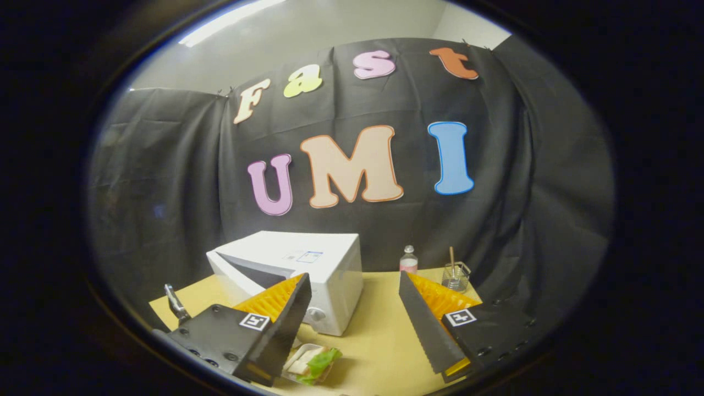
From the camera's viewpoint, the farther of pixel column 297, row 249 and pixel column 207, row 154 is pixel column 207, row 154.
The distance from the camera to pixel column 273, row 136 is 69.5 cm.
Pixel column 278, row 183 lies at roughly 70.9 cm from the camera.
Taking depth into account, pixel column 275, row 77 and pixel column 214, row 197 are 85.7 cm apart.
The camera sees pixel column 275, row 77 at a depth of 68.0 cm.
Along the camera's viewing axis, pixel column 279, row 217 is 73.0 cm out.
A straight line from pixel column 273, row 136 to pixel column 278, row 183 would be 25.4 cm long.
